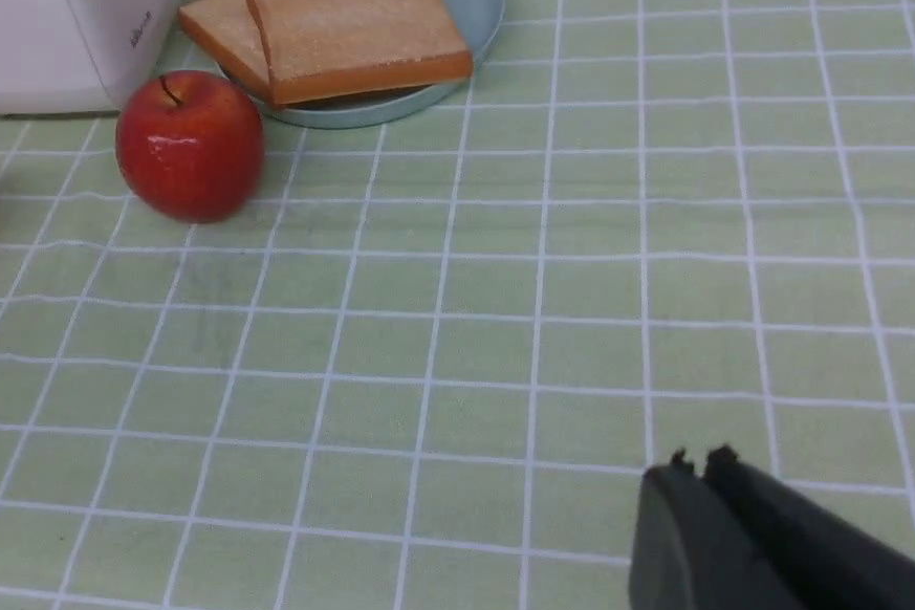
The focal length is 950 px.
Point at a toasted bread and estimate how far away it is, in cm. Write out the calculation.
Pixel: (360, 35)
Opposite edges: (262, 43), (450, 15)
Size in the image = √((450 − 262)² + (43 − 15)²) = 190 px
Physical size ≈ 11.1 cm
Distance from the camera = focal length × physical size / size in the image = 950 × 11.1 / 190 = 55.5 cm
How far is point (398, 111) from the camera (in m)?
0.554
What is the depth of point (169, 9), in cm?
62.5
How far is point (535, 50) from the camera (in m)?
0.582
